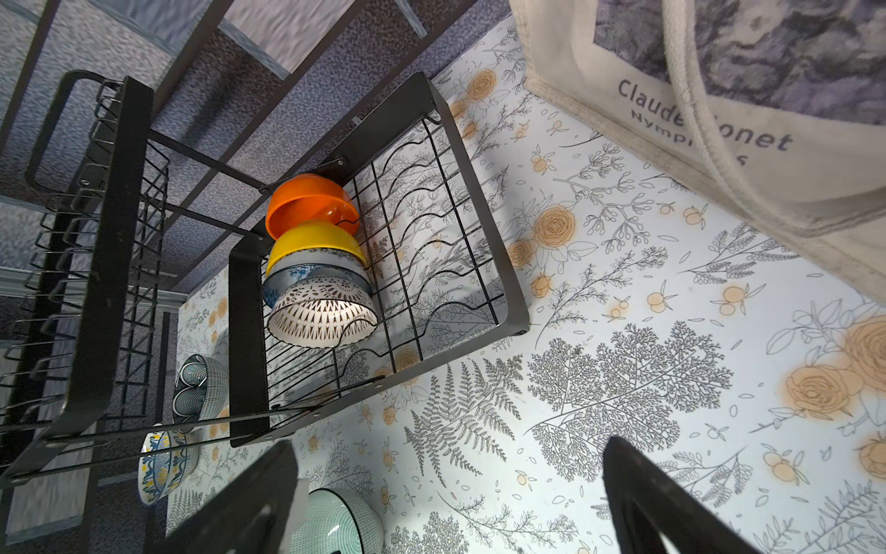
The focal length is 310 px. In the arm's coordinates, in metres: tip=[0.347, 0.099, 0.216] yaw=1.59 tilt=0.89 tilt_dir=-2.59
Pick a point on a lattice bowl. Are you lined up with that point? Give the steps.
Lattice bowl: pixel (321, 312)
Going straight down, the gripper lands at: (577, 403)
Gap right in the picture ≈ -0.287 m
Gap up in the picture ≈ 0.089 m
Picture right, in the arm's axes = (cos(yaw), sin(yaw)) = (cos(1.59), sin(1.59)) = (-0.019, 1.000)
Picture up, in the arm's axes = (-sin(yaw), cos(yaw)) = (-1.000, -0.019)
Move = gap right · picture right + gap up · picture up = -0.287 · (-0.019, 1.000) + 0.089 · (-1.000, -0.019) = (-0.084, -0.289) m
Target = tip + move = (0.347, 0.099) + (-0.084, -0.289) = (0.263, -0.190) m
Length of the move = √((-0.084)² + (-0.289)²) = 0.301 m
Lined up (within 0.02 m)? 0.301 ≥ 0.02, so no
